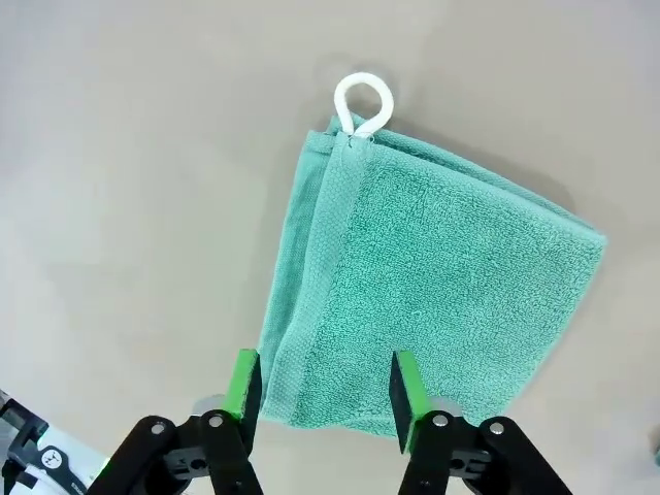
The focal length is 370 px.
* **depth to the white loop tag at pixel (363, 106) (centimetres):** 18
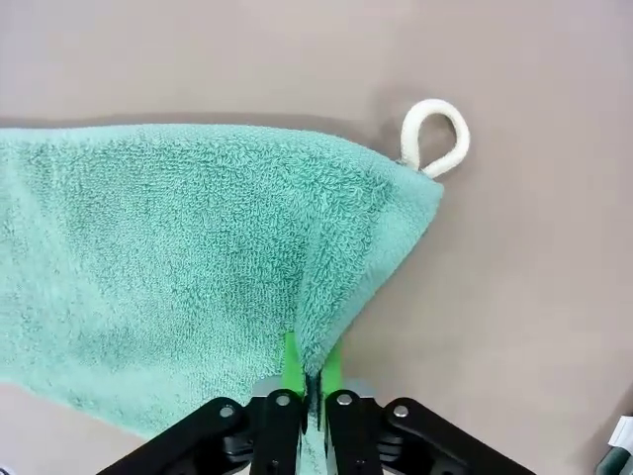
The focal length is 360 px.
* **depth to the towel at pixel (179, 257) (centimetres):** 13
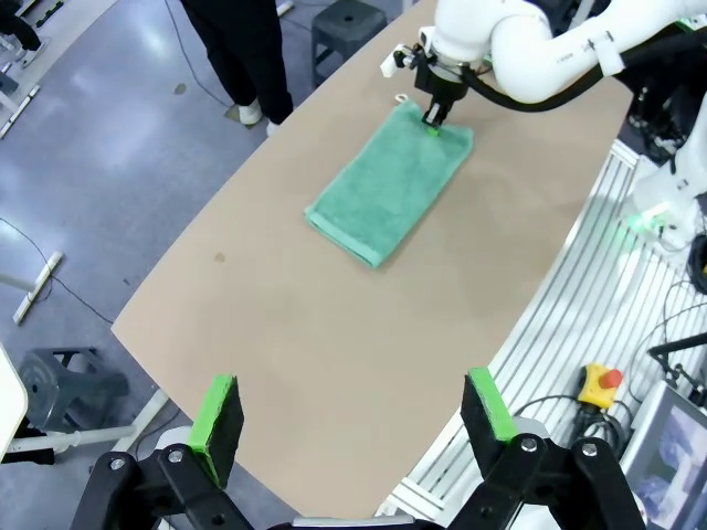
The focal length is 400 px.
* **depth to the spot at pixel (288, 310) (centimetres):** 69
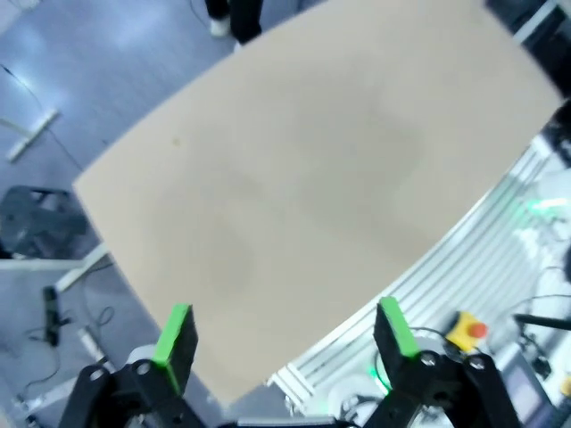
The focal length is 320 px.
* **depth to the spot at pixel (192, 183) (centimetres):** 63
